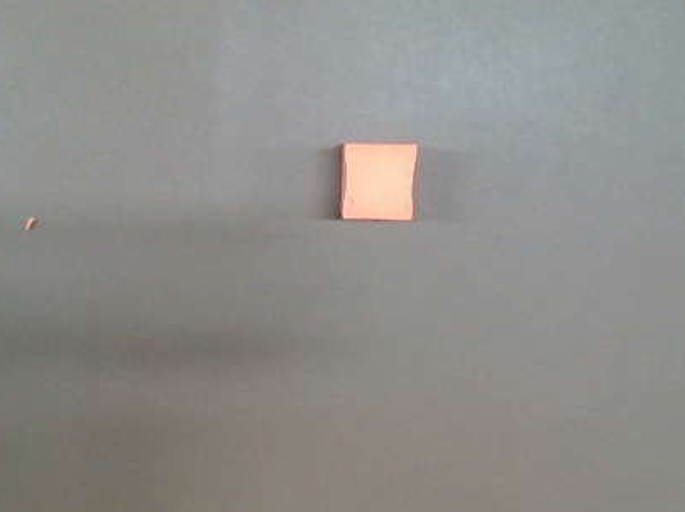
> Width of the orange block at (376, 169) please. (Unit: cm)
About 6.0 cm across.
